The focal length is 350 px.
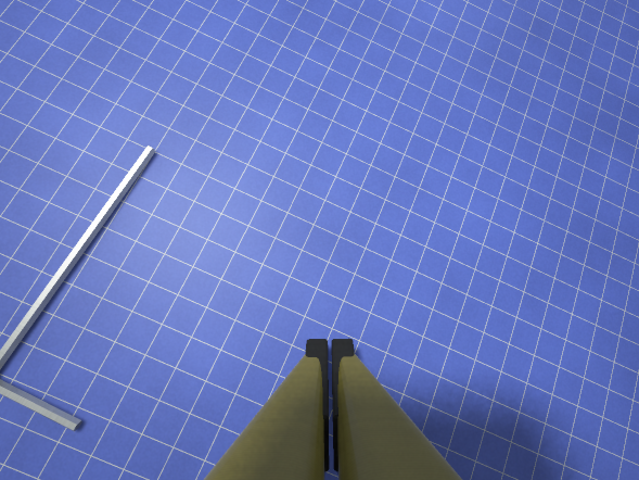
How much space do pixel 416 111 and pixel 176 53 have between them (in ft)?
0.283

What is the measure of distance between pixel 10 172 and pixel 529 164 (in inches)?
6.79

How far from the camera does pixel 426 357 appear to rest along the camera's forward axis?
10.8 centimetres

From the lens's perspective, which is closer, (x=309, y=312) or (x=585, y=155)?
(x=309, y=312)

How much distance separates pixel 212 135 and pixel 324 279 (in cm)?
6.0

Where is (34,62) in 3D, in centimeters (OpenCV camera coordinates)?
(-9.2, -5.7, 11.6)

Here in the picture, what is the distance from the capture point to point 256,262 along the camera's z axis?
10.9cm

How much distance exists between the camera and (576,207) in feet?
0.415

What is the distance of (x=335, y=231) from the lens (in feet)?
0.375

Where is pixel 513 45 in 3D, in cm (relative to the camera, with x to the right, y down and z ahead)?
(7.8, -7.8, 14.0)

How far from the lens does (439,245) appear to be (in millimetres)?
117

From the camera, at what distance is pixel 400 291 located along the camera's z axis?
112 mm

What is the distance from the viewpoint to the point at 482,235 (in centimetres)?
12.0

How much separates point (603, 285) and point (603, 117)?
0.068 m

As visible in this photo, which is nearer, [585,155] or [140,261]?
[140,261]

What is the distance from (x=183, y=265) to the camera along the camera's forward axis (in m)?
0.107
